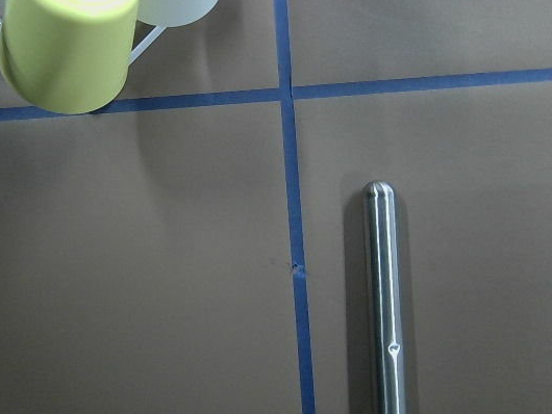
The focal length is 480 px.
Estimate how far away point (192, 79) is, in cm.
37.0
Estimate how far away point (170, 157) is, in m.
0.37
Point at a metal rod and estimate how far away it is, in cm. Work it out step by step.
Location: (379, 195)
Edges: (370, 298), (398, 297)
Size in pixels = √((398 - 370)² + (298 - 297)²) = 28 px
Real size ≈ 1.9 cm
Distance = focal length × real size / size in pixels = 480 × 1.9 / 28 = 32.6 cm
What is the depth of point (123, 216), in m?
0.37
